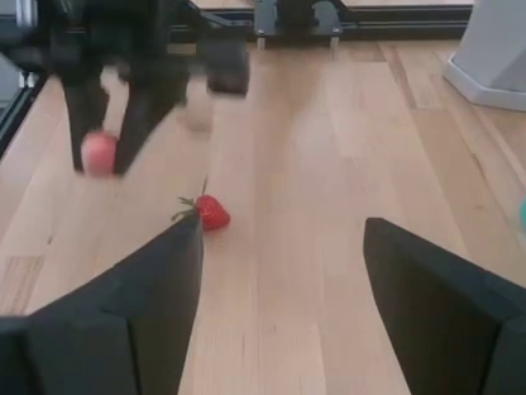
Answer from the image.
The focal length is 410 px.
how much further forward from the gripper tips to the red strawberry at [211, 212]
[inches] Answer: 9.3 inches.
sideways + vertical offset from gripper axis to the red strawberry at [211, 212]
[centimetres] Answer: 4.2 centimetres to the left / 10.1 centimetres down.
